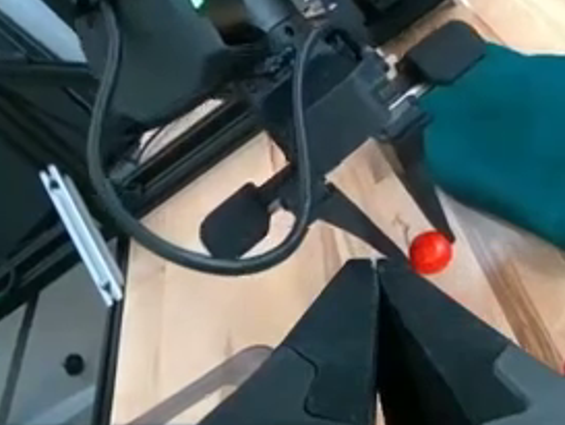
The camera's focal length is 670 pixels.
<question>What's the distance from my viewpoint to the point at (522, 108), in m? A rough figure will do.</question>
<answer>Approx. 0.45 m</answer>
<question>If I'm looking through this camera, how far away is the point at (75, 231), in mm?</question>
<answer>Approx. 681 mm</answer>
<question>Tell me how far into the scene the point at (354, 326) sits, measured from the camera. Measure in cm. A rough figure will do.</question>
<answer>Approx. 8 cm</answer>
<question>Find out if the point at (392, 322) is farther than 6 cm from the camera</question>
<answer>Yes</answer>
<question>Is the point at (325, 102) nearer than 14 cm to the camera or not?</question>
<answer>No</answer>
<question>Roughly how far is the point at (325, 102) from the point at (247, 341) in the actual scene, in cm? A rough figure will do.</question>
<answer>Approx. 24 cm</answer>
